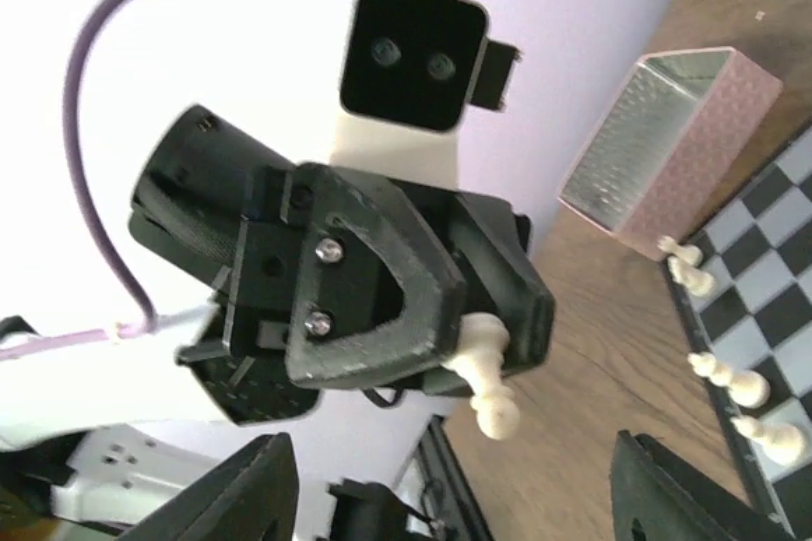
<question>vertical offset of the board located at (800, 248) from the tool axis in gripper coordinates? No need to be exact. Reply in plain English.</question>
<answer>The gripper should go 2 inches down.</answer>
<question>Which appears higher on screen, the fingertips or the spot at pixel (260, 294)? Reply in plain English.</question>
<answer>In the image, the spot at pixel (260, 294) appears higher than the fingertips.</answer>
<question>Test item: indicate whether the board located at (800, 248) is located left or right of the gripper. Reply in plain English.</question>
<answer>Right, I think.</answer>
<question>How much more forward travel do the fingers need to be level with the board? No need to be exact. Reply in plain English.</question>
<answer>Approx. 9 inches.</answer>
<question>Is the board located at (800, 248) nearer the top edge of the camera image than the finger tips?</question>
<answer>Yes.</answer>
